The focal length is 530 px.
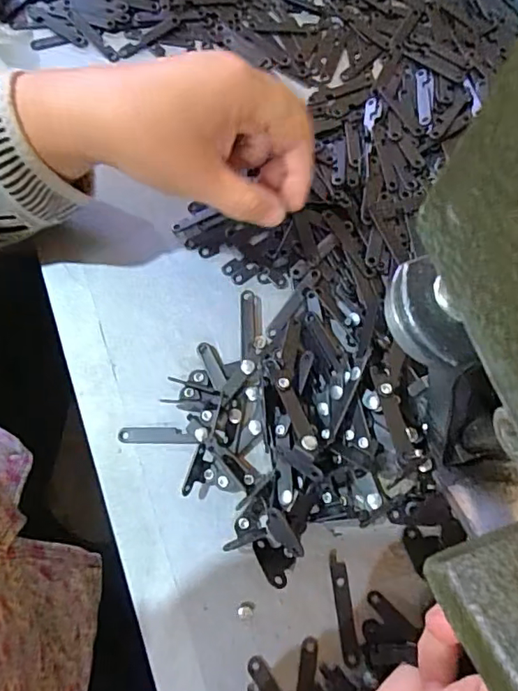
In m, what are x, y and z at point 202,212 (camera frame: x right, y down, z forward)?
(-0.037, -0.087, 0.349)

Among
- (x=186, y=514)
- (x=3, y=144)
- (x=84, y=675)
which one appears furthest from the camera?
(x=84, y=675)

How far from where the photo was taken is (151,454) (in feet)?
1.011

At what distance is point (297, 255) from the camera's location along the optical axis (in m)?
0.337

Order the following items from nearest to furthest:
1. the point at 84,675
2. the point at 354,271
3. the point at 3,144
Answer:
1. the point at 3,144
2. the point at 354,271
3. the point at 84,675

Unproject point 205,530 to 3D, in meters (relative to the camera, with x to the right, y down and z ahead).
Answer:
(-0.030, 0.103, 0.297)

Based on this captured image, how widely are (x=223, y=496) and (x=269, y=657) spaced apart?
0.278ft

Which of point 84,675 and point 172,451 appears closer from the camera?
point 172,451

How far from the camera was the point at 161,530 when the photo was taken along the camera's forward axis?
0.973 feet

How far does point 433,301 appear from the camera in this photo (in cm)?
11.5

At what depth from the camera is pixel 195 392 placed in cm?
31.3

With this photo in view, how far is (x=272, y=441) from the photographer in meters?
0.298

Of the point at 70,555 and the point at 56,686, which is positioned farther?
the point at 70,555

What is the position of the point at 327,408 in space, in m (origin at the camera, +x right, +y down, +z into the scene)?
(0.039, 0.036, 0.305)

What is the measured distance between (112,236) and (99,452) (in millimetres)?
138

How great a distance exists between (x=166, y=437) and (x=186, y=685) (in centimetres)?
12.7

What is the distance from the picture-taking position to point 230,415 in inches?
12.12

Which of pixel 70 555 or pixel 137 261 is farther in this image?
pixel 70 555

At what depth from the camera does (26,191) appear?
27.7 centimetres

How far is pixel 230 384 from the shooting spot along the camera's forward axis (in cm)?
31.3

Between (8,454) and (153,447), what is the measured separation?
0.547 feet

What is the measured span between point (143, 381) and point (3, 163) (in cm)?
13.6

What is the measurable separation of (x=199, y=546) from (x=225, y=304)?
14.2cm
